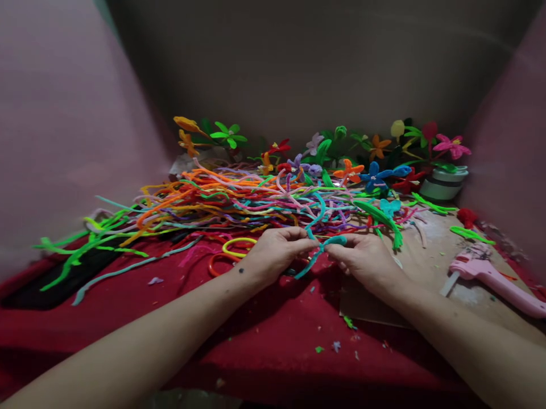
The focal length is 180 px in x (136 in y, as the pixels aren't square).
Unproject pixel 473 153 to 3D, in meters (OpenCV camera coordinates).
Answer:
(0.426, -0.148, 0.300)

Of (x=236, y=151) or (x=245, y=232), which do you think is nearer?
(x=245, y=232)

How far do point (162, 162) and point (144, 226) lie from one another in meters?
0.289

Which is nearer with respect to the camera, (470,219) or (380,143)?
(470,219)

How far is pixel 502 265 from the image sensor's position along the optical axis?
0.691 feet

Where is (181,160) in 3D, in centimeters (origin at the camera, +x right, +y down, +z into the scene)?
(-24.9, -16.7, 58.9)

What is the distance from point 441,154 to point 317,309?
1.589 ft

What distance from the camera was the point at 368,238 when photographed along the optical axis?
20.8 cm

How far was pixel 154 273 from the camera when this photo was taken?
32.6 cm

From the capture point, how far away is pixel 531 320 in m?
0.152

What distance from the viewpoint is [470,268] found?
19.5cm

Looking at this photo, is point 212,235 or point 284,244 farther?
point 212,235

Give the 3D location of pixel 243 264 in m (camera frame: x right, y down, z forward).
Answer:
(-0.030, 0.089, 0.213)

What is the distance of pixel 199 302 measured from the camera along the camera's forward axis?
0.650ft

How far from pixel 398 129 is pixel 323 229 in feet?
1.146

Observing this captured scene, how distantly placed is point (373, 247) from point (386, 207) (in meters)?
0.183

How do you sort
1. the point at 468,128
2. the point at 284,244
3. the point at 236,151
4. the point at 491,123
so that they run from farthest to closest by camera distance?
the point at 236,151 > the point at 468,128 > the point at 491,123 > the point at 284,244

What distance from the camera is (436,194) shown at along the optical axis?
1.133 ft

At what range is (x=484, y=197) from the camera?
27.1 cm

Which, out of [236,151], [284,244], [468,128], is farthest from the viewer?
[236,151]

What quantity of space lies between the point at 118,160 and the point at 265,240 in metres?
0.446

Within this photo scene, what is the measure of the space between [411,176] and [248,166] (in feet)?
1.463

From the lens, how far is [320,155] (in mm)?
427
